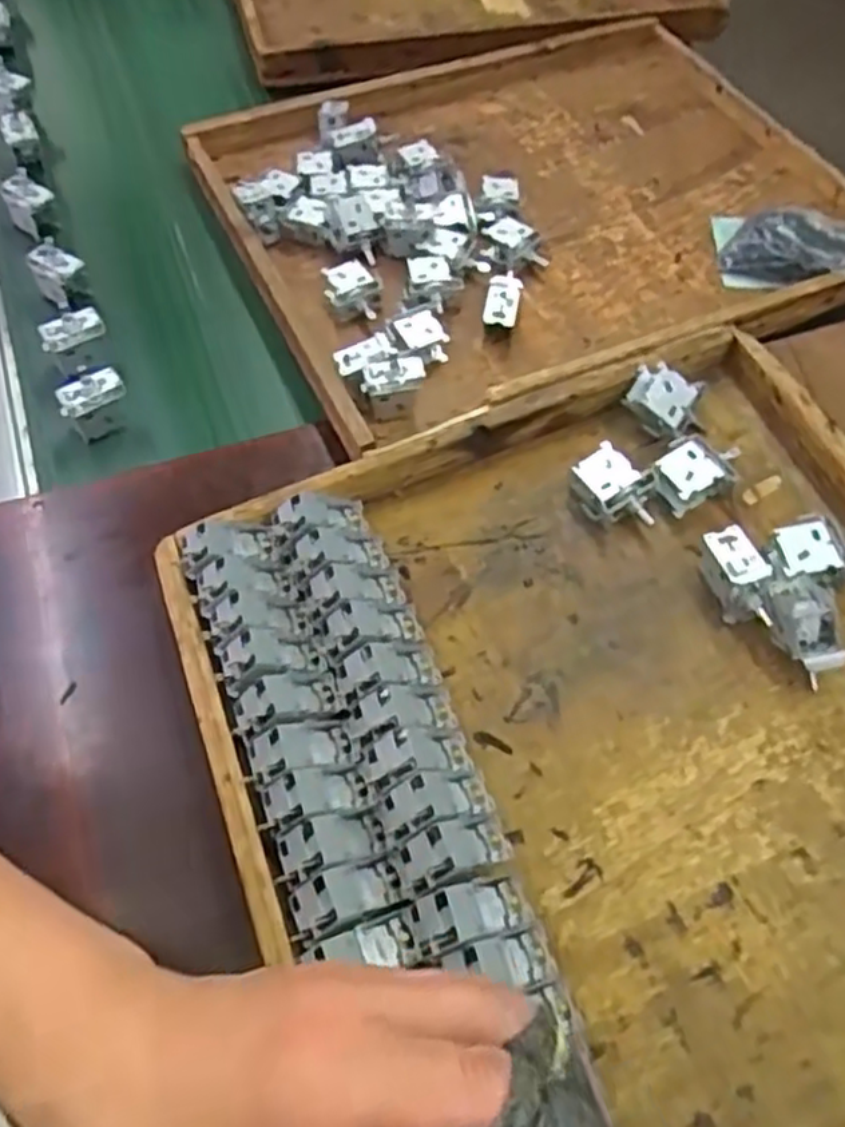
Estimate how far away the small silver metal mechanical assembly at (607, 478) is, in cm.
52.5
